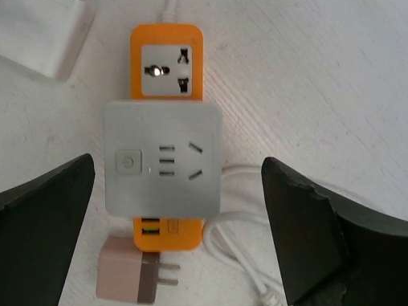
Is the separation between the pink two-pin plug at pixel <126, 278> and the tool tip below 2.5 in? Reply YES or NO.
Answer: NO.
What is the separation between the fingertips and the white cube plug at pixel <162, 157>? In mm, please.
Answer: It's 10 mm.
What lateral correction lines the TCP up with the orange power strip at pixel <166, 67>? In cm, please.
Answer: 1.0 cm to the left, roughly.
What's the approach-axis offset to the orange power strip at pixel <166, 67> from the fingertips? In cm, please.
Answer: Around 8.2 cm to go.
